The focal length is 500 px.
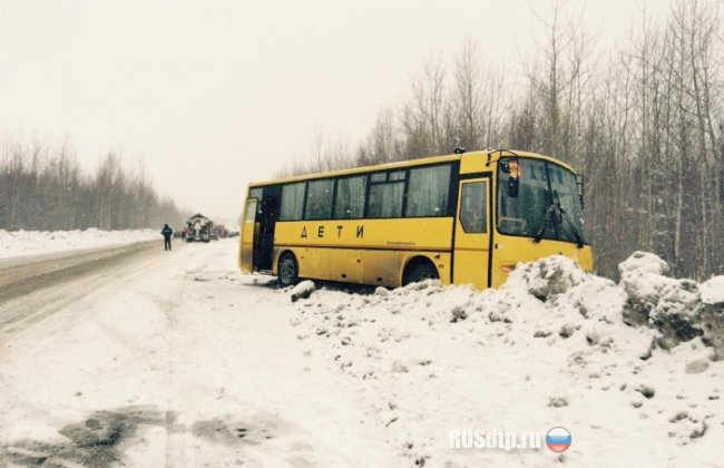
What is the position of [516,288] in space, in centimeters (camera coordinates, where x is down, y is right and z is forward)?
(83, 236, 768)

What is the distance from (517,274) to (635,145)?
73.4ft

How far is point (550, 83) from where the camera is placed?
19.5 metres

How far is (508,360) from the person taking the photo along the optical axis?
5.83 metres

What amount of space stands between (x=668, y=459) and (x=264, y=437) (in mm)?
3048

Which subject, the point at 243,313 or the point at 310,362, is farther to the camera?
the point at 243,313

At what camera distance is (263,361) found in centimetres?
675

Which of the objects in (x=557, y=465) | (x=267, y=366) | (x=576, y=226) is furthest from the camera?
(x=576, y=226)

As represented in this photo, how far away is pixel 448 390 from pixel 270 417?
6.02 ft

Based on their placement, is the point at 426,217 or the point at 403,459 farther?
the point at 426,217

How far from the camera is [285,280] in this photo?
15.2 meters

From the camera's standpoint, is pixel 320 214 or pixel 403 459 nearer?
pixel 403 459

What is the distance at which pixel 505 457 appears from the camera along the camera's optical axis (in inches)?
150

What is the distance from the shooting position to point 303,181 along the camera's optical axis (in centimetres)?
1496

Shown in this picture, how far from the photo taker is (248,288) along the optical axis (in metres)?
15.1

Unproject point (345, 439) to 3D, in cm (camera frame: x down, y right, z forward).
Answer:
(174, -14, 425)

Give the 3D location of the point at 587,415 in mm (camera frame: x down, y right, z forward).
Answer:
(1537, 1915, 4258)

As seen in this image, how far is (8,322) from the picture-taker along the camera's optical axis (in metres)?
8.59

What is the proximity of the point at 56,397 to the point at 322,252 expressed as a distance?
358 inches

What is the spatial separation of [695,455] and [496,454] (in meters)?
1.33

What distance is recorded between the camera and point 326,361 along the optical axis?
681 cm

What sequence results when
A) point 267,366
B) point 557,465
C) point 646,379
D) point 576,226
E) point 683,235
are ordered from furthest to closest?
point 683,235 → point 576,226 → point 267,366 → point 646,379 → point 557,465

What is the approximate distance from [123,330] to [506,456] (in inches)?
265
